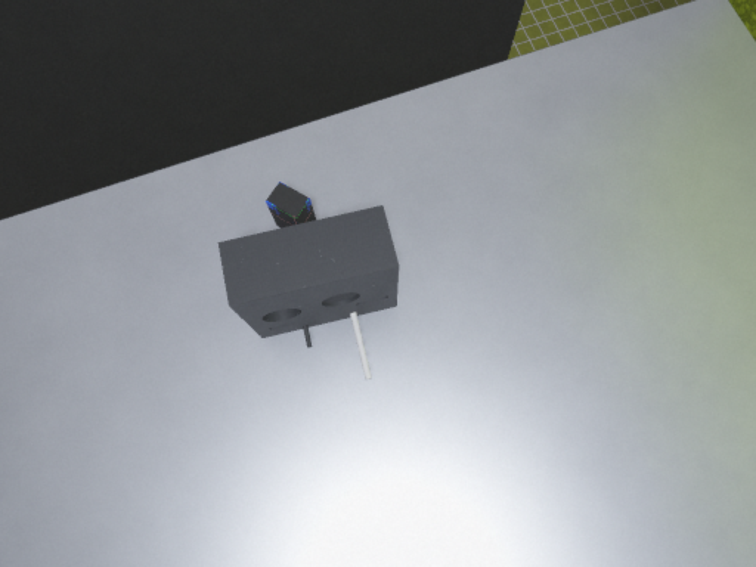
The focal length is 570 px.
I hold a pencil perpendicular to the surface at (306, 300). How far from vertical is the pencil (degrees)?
90
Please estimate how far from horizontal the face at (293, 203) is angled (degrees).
1
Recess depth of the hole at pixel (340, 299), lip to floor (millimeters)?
3
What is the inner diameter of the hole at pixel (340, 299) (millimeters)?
29
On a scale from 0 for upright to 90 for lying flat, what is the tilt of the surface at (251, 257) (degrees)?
90
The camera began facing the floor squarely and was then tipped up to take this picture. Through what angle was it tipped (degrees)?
17
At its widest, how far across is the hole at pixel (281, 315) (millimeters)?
29
